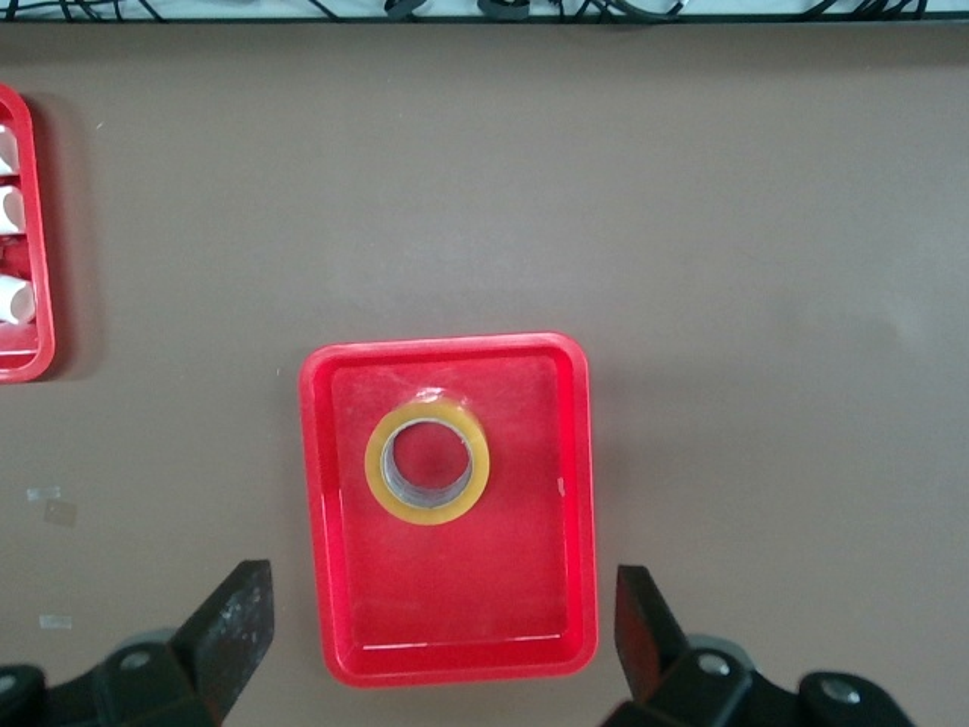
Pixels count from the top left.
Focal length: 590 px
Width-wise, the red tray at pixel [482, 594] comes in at 10 in.
